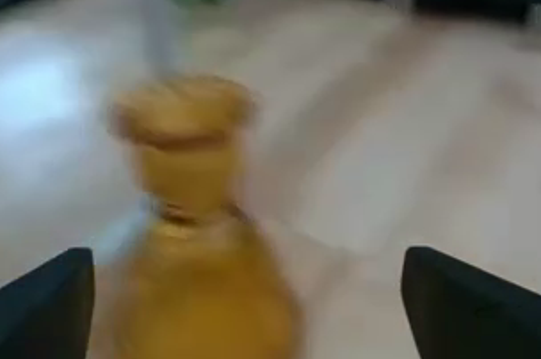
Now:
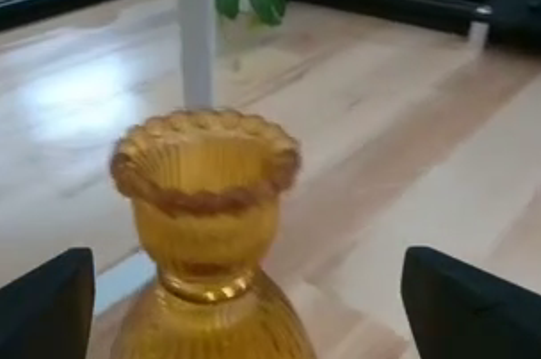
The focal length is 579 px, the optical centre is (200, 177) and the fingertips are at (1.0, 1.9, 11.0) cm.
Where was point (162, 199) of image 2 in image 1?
[160, 141]
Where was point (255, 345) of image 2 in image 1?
[235, 263]
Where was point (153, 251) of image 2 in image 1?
[154, 188]
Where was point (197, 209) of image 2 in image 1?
[187, 146]
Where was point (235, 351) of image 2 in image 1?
[221, 265]
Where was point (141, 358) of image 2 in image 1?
[148, 279]
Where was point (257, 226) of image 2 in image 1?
[232, 160]
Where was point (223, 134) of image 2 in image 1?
[201, 92]
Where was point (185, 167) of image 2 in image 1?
[174, 117]
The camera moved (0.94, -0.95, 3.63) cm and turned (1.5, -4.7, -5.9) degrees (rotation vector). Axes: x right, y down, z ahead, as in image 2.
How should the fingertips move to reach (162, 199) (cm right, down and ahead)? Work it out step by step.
In image 1: (160, 141)
Lens distortion: small
Corrected for the turn = (160, 141) rotated by (-1.5, 4.7, 5.9) degrees = (211, 155)
Disparity in x = 211 - 162 = 49 px
Pixels from centre = 211 - 200 = 11 px
Depth = (focal length × move right - pixels from centre × move ahead) / disparity = (579 × 0.94 - 11 × 3.63) / 49 = (544.26 - 39.93) / 49 = 504.33 / 49 = 10.3 cm
Right of the camera = (x - centre x) × depth / focal length = (162 - 200) × 10.3 / 579 = -0.7 cm
Down from the camera = (y - centre y) × depth / focal length = (199 - 177) × 10.3 / 579 = 0.4 cm
Offset = (right, down, depth) - fingertips = (-0.7, 0.4, 10.3) - (1.0, 1.9, 11.0) = (-1.7, -1.5, -0.7) cm
Between the fingers? maybe
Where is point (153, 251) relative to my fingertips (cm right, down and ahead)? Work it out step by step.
In image 1: (154, 188)
Lens distortion: small
Corrected for the turn = (154, 188) rotated by (-1.5, 4.7, 5.9) degrees = (200, 201)
Disparity in y = 201 - 251 = -50 px
Pixels from centre = 201 - 177 = 24 px
Depth = (focal length × move down - pixels from centre × move ahead) / disparity = (579 × (-0.95) - 24 × 3.63) / (-50) = (-550.05 - 87.12) / (-50) = -637.17 / (-50) = 12.7 cm
Right of the camera = (x - centre x) × depth / focal length = (153 - 200) × 12.7 / 579 = -1.0 cm
Down from the camera = (y - centre y) × depth / focal length = (251 - 177) × 12.7 / 579 = 1.6 cm
Offset = (right, down, depth) - fingertips = (-1.0, 1.6, 12.7) - (1.0, 1.9, 11.0) = (-2.0, -0.3, 1.7) cm
Between the fingers? no
